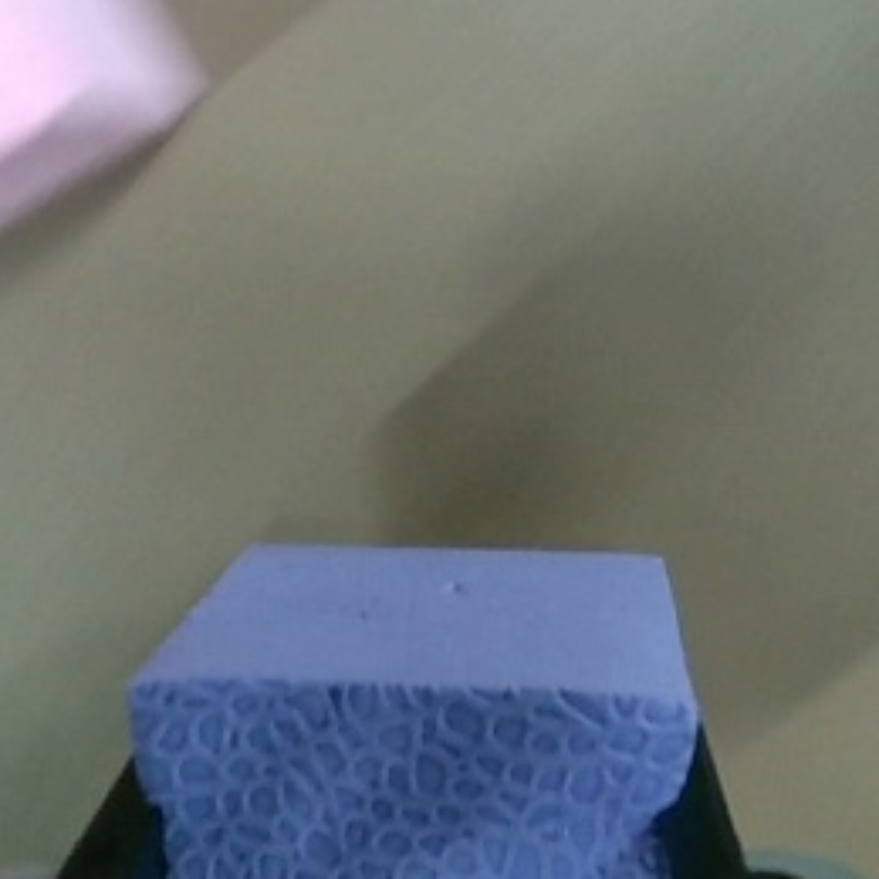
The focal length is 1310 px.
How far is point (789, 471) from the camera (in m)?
0.221
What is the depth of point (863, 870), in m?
0.231
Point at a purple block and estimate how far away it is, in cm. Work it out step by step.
Location: (414, 755)
Endpoints: (167, 828), (650, 828)
Apparent span = 650 - 167 = 483 px
Actual span ≈ 4.9 cm
Depth = focal length × actual span / apparent span = 1310 × 4.9 / 483 = 13.3 cm
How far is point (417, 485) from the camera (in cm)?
22.1
